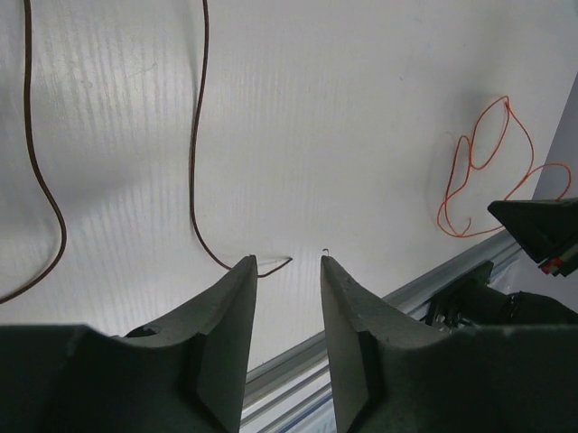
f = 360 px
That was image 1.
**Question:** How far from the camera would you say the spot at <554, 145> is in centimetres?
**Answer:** about 68.6cm

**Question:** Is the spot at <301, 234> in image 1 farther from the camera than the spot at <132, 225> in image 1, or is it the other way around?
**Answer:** the spot at <301, 234> in image 1

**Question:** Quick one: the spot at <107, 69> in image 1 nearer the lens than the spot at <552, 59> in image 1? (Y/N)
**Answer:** Y

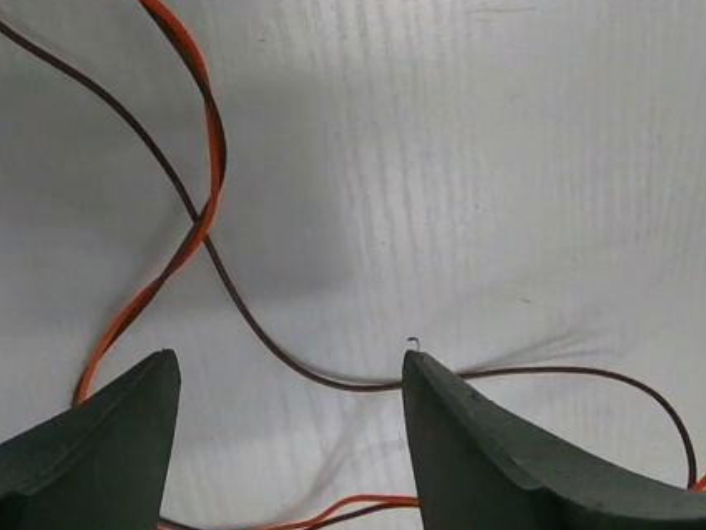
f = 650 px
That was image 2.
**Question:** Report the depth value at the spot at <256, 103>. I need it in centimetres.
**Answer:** about 15.2cm

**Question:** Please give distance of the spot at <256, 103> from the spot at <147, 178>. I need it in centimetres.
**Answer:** about 3.2cm

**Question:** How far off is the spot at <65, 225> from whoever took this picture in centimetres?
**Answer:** about 15.2cm

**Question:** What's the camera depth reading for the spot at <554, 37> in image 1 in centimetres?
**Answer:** about 44.9cm

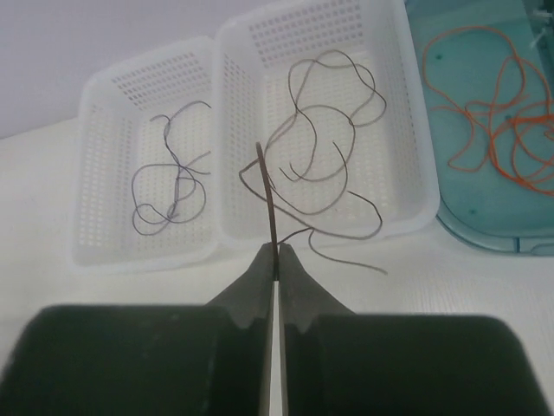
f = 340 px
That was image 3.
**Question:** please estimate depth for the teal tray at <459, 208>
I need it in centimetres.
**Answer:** about 43.8cm

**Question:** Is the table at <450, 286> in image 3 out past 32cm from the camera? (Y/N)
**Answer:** Y

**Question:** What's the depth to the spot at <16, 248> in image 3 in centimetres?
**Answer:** about 69.7cm

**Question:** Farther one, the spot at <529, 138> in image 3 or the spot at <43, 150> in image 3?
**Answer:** the spot at <43, 150> in image 3

